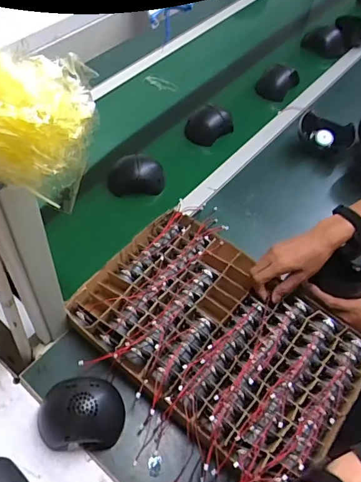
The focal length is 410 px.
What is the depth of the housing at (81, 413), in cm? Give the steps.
Edges: (37, 413), (125, 413)
True size: about 13.4 cm
Apparent size = 125 - 37 = 88 px
Depth = focal length * true size / apparent size = 410 * 13.4 / 88 = 62.4 cm
